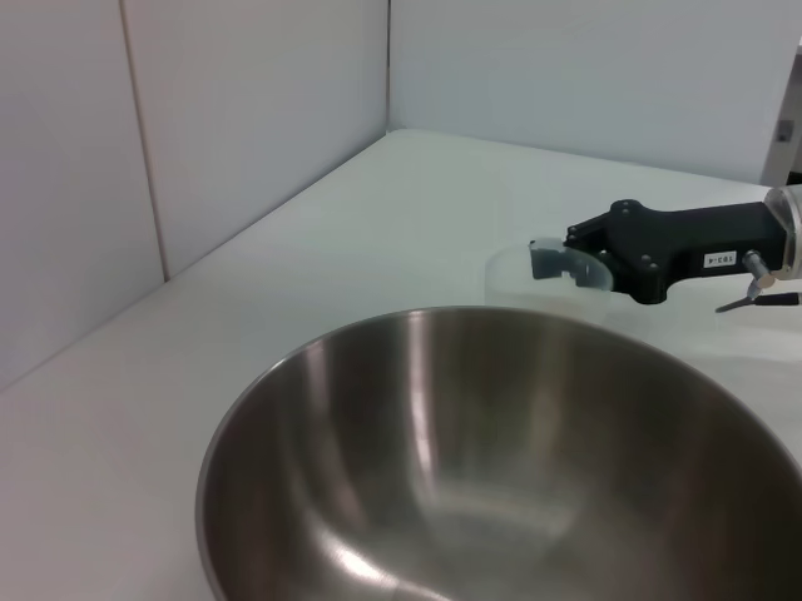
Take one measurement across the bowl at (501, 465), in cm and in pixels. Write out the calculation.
Physical size ≈ 21.8 cm
Opposite edges: (207, 453), (787, 453)
Size in the image = 787 − 207 = 580 px
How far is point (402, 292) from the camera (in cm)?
55.6
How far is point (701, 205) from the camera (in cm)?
69.0
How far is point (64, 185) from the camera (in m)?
0.457
